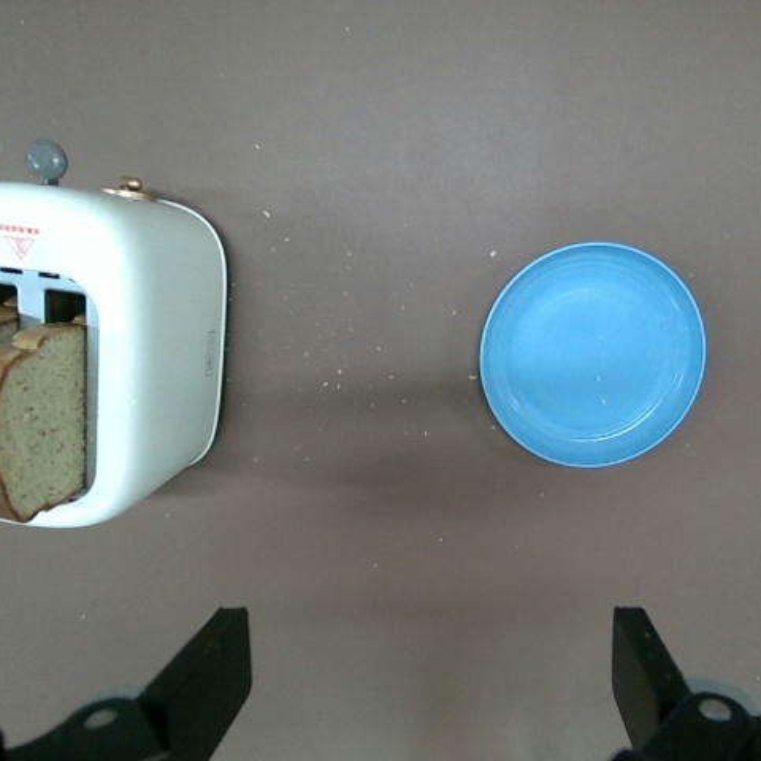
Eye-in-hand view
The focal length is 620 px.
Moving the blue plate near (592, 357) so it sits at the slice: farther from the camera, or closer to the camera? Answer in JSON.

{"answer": "closer"}

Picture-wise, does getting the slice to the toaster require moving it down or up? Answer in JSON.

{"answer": "up"}

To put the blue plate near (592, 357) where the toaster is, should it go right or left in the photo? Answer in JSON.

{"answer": "left"}

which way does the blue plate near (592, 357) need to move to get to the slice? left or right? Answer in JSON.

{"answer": "left"}

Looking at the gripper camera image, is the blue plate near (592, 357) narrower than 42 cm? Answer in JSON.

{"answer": true}

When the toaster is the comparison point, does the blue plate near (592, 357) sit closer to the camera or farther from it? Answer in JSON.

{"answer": "farther"}

